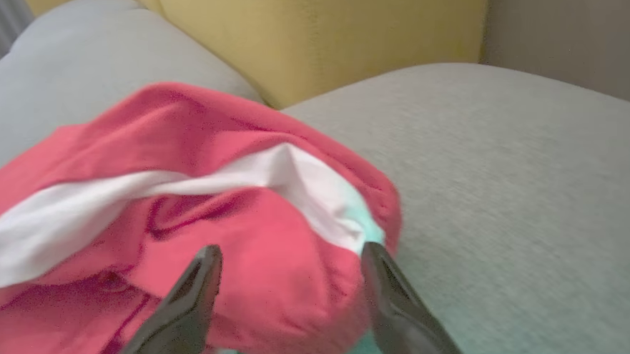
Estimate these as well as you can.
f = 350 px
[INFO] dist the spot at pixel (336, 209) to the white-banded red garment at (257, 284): 3.7 centimetres.
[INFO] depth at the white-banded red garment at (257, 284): 10.7 centimetres.
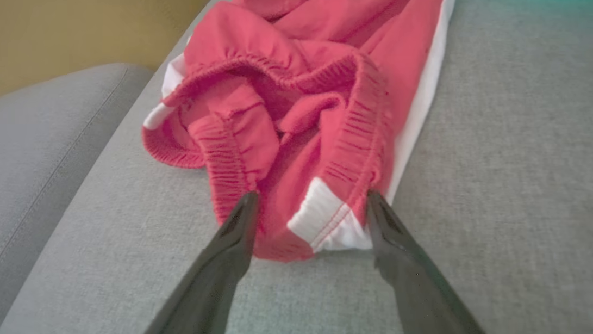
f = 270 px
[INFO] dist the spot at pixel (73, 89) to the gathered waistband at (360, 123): 67.4 centimetres.
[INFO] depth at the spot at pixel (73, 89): 56.0 centimetres.
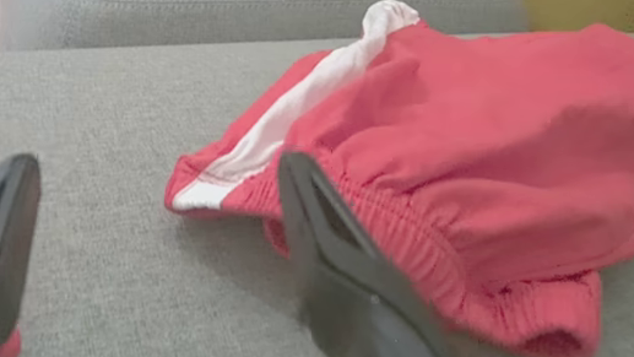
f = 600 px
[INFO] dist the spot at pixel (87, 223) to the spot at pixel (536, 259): 14.9 centimetres.
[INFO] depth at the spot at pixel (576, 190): 23.1 centimetres.
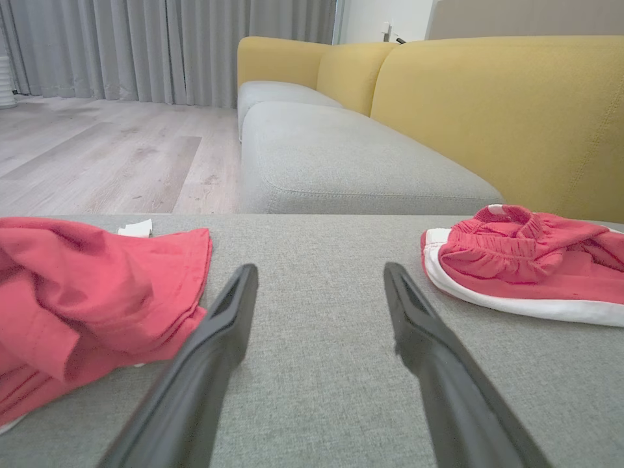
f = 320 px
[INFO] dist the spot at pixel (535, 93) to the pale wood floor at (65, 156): 191.8 centimetres.
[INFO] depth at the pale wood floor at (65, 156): 156.7 centimetres.
